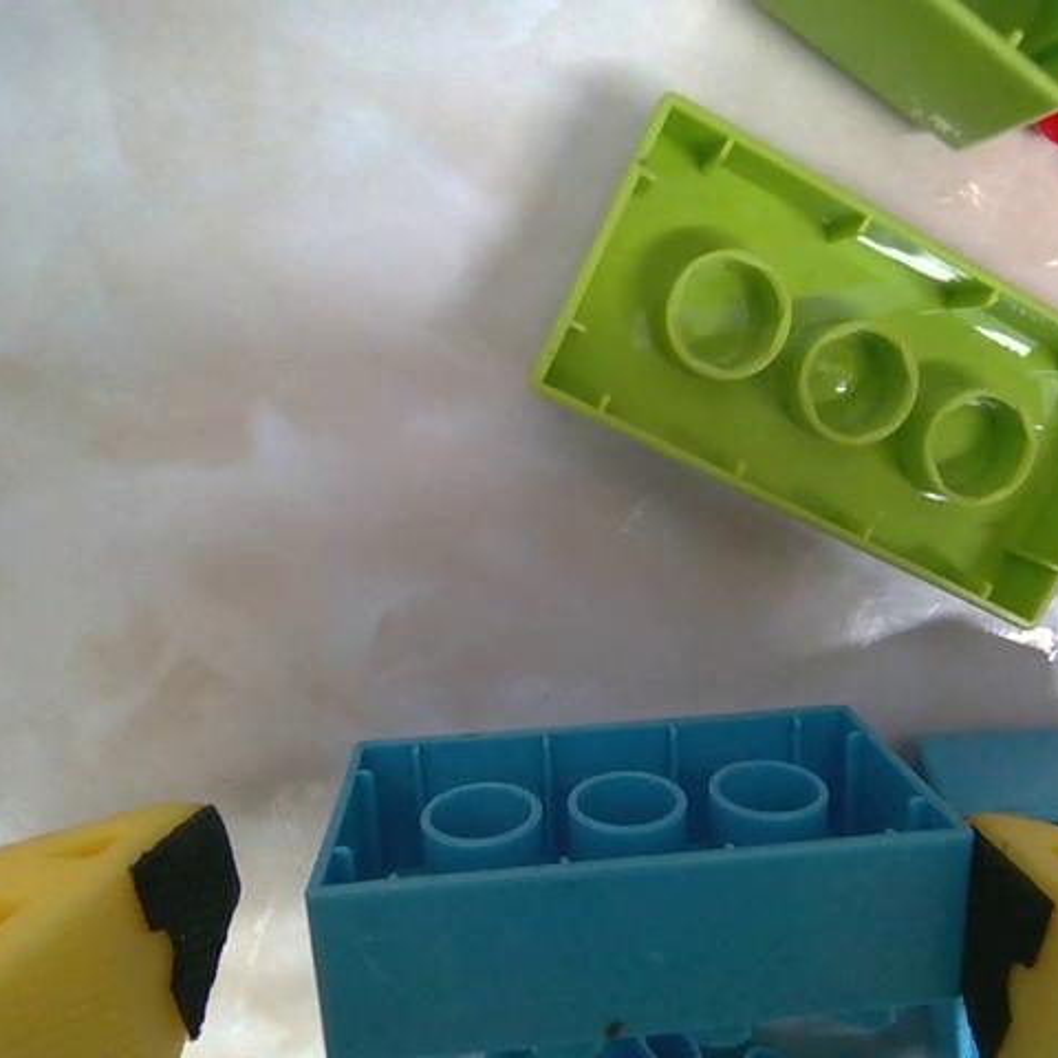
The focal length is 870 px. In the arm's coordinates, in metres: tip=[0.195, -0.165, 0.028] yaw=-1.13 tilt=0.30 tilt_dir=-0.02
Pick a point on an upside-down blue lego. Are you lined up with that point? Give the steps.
Upside-down blue lego: pixel (635, 893)
Spot straight below the gripper: (585, 852)
Offset right in the picture ≈ 0.003 m
Offset up in the picture ≈ 0.004 m
Picture right, in the arm's axes = (cos(yaw), sin(yaw)) = (cos(-1.13), sin(-1.13)) = (0.427, -0.904)
Picture up, in the arm's axes = (-sin(yaw), cos(yaw)) = (0.904, 0.427)
Move = offset right × picture right + offset up × picture up = 0.003 × (0.427, -0.904) + 0.004 × (0.904, 0.427) = (0.005, -0.001) m
Target = tip + move = (0.195, -0.165) + (0.005, -0.001) = (0.200, -0.166) m
Length of the move = √(0.005² + (-0.001)²) = 0.005 m
Lined up (within 0.02 m)? 0.005 < 0.02, so yes
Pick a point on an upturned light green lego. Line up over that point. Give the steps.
Upturned light green lego: pixel (849, 408)
Spot straight below the gripper: (585, 852)
Offset right in the picture ≈ 0.031 m
Offset up in the picture ≈ 0.046 m
Picture right, in the arm's axes = (cos(yaw), sin(yaw)) = (cos(-1.13), sin(-1.13)) = (0.427, -0.904)
Picture up, in the arm's axes = (-sin(yaw), cos(yaw)) = (0.904, 0.427)
Move = offset right × picture right + offset up × picture up = 0.031 × (0.427, -0.904) + 0.046 × (0.904, 0.427) = (0.055, -0.008) m
Target = tip + move = (0.195, -0.165) + (0.055, -0.008) = (0.250, -0.173) m
Length of the move = √(0.055² + (-0.008)²) = 0.056 m
Lined up before the move (within 0.02 m)? 0.056 ≥ 0.02, so no
